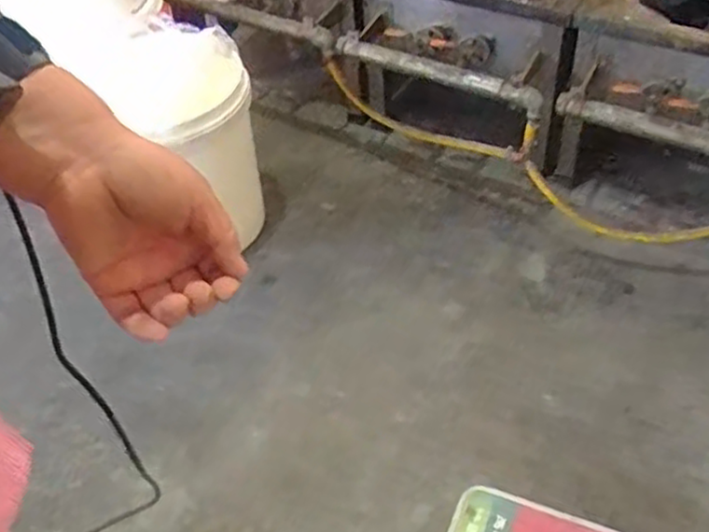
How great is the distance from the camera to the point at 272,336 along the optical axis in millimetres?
1338

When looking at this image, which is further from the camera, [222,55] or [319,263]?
[319,263]

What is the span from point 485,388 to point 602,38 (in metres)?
0.680

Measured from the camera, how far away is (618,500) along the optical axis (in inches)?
42.78

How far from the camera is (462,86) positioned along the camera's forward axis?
1.332 meters

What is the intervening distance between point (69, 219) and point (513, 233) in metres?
1.183

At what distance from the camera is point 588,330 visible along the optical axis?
131.9cm

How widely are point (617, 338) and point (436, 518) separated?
0.490 meters

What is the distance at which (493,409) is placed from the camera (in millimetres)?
1217

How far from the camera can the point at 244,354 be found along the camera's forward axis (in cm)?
130.6

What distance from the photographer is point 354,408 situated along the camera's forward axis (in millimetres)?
1235

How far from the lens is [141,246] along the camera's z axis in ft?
1.329

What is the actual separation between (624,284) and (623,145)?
0.368 m

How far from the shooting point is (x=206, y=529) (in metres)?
1.087

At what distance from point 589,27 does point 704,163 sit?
432 mm

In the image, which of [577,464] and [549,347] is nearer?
[577,464]

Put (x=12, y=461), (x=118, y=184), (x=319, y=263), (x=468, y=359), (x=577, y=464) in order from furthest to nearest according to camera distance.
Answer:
(x=319, y=263) > (x=468, y=359) > (x=577, y=464) > (x=12, y=461) > (x=118, y=184)

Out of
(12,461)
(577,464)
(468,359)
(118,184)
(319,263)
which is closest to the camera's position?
(118,184)

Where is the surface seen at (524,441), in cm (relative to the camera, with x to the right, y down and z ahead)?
(28.2, 29.0, 117.8)

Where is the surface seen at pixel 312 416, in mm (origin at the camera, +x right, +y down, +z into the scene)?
(-70, 254, 1226)

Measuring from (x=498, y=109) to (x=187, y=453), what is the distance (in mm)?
818

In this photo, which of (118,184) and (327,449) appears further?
(327,449)

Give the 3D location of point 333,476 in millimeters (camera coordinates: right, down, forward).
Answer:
(-32, 330, 1142)
